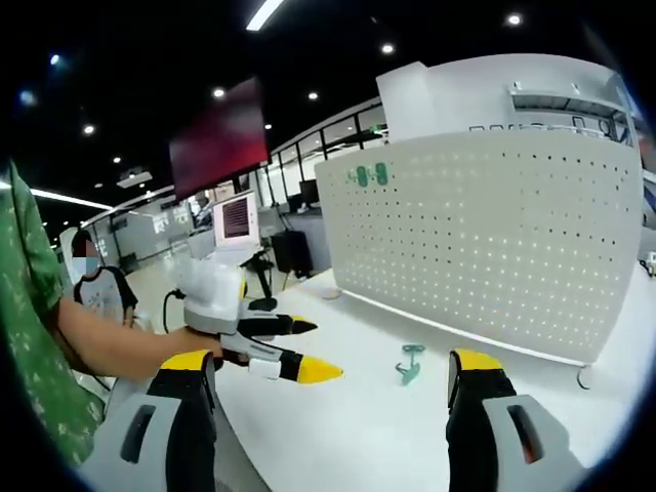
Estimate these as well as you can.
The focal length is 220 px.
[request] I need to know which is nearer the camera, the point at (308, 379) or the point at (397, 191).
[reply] point at (308, 379)
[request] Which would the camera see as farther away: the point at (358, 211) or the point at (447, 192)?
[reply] point at (358, 211)
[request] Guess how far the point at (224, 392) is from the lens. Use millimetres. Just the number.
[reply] 317
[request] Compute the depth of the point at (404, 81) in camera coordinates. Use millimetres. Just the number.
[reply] 1998
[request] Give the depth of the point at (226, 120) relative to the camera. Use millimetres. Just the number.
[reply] 622
